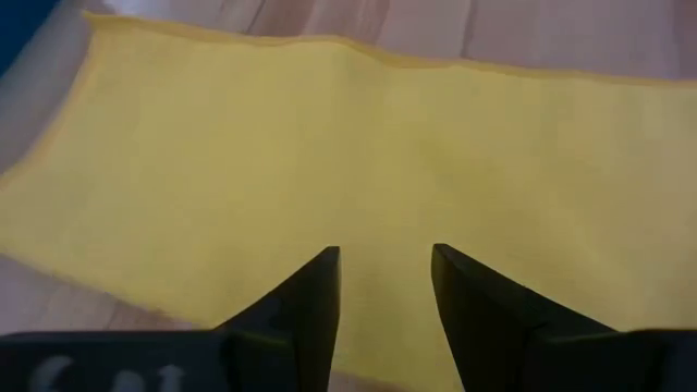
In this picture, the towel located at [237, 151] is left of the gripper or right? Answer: left
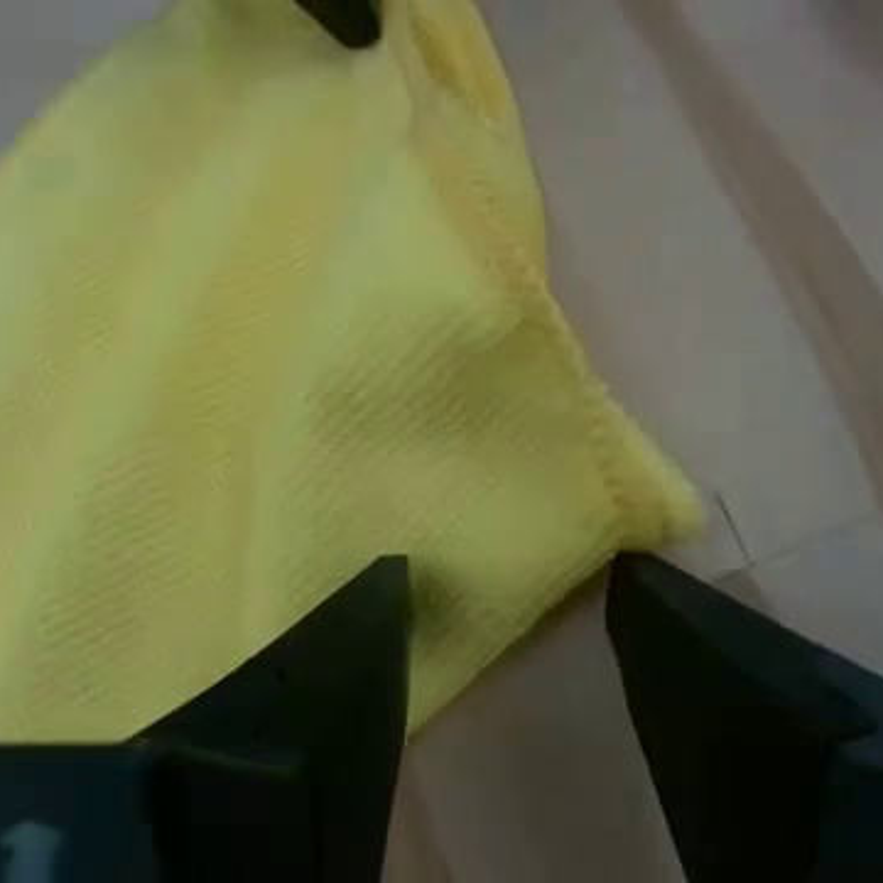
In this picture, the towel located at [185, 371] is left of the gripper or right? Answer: left
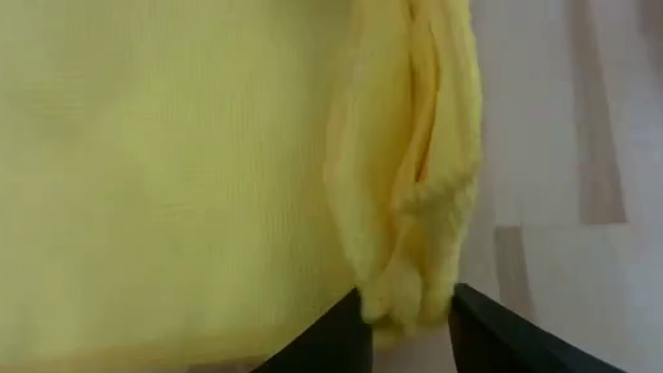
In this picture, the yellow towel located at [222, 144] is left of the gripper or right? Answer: left
